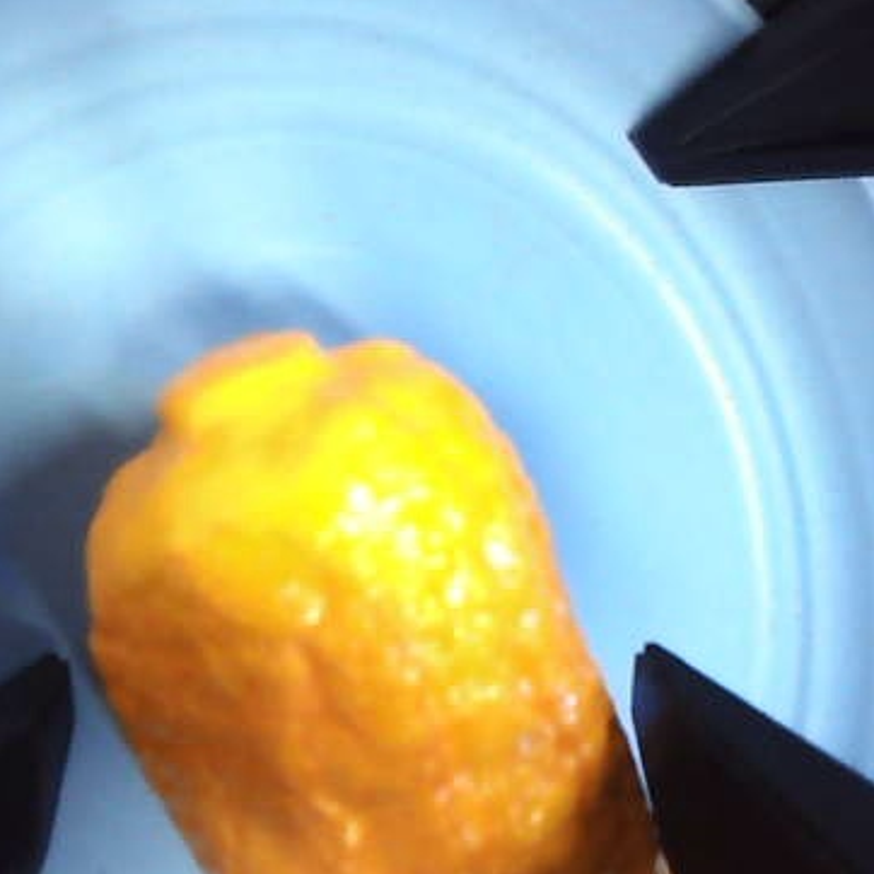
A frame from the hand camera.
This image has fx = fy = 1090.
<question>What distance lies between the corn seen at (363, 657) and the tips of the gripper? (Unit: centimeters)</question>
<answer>Approximately 1.8 cm.</answer>
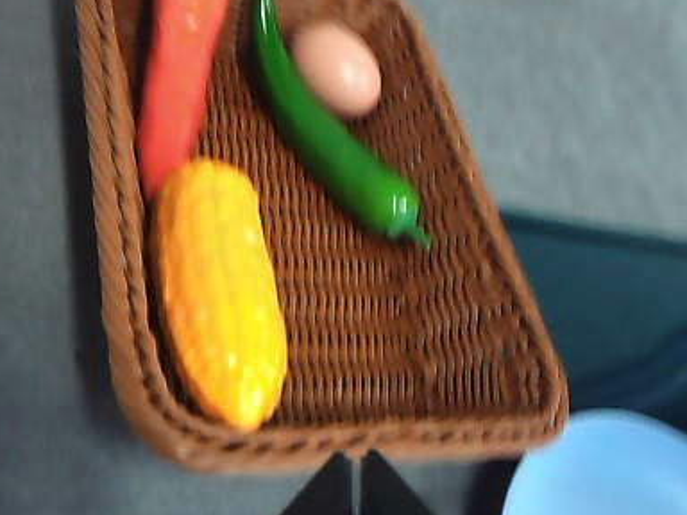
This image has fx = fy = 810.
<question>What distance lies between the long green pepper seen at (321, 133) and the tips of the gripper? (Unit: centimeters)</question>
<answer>Approximately 31.7 cm.</answer>
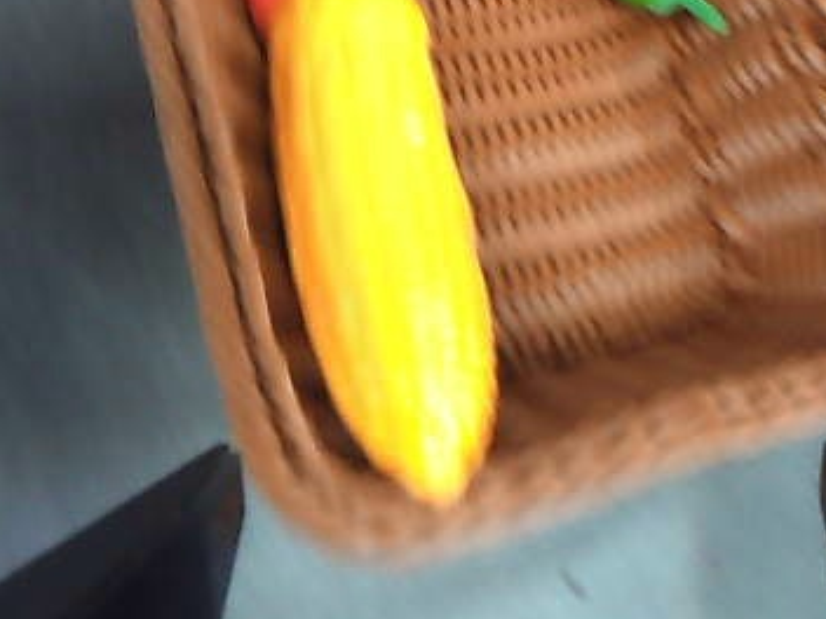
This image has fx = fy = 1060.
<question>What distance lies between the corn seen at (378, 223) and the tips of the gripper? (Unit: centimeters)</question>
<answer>Approximately 13.2 cm.</answer>
